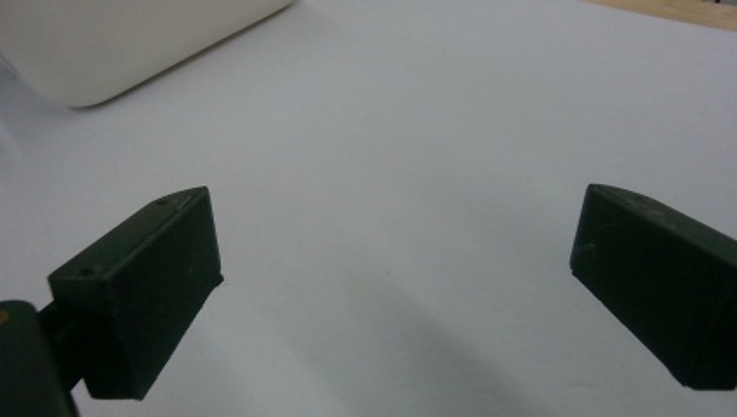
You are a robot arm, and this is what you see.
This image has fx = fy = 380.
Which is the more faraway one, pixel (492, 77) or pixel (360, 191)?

Pixel (492, 77)

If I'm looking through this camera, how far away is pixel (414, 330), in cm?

Around 14.7 centimetres

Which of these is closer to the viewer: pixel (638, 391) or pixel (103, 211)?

Pixel (638, 391)

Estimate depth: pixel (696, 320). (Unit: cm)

Around 6.5 centimetres

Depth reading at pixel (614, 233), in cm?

Around 8.0 centimetres

